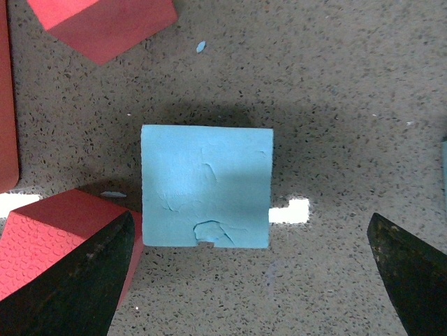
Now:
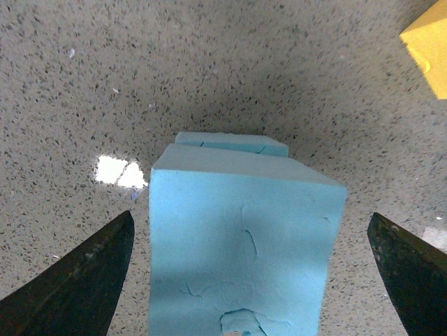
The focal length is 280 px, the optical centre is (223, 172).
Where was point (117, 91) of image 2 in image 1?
[380, 116]
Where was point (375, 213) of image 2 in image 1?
on the gripper
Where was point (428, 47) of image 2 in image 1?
out of view
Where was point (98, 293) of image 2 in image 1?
on the gripper
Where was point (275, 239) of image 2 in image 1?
moved
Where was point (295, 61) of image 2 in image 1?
out of view
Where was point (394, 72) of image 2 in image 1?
out of view
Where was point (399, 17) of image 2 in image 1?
out of view
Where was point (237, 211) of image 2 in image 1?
moved
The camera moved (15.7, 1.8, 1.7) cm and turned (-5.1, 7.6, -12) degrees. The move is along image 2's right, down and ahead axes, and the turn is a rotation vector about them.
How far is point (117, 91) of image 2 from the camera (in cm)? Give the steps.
Match in image 1: (380, 116)
Lens distortion: small
Corrected for the turn = (380, 116) rotated by (5.1, -7.6, 12) degrees = (347, 123)
Parallax in x = 347 - 117 = 230 px
Pixels from centre = 347 - 223 = 124 px
Depth = (focal length · move right - pixels from centre · move ahead) / parallax = (280 · 15.7 - 124 · 1.7) / 230 = (4396 - 210.8) / 230 = 4185.2 / 230 = 18.2 cm
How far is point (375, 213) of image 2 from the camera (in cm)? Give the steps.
Match in image 1: it moves with the camera, so can't triangulate
Estimated depth ≈ 9.8 cm
